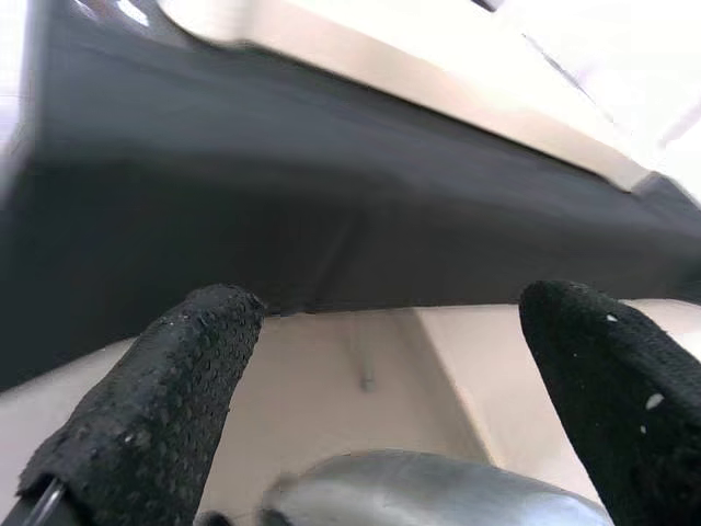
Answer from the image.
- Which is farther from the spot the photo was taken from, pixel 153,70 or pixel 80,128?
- Pixel 153,70
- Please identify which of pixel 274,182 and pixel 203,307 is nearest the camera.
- Pixel 203,307
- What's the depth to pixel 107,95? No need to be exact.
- 16 cm
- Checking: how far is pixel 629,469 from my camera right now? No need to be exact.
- 7 cm
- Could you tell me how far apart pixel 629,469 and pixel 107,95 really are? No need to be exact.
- 19 cm
